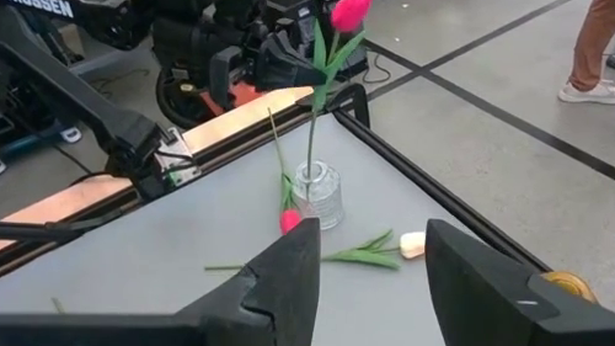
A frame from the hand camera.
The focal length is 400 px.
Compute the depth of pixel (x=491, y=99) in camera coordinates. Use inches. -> 82.3
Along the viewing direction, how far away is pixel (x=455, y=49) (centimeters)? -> 251.6
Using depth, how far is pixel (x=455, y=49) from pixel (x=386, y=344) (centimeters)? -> 244.6
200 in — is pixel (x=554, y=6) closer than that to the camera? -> Yes.
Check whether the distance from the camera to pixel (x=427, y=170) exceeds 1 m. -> Yes.
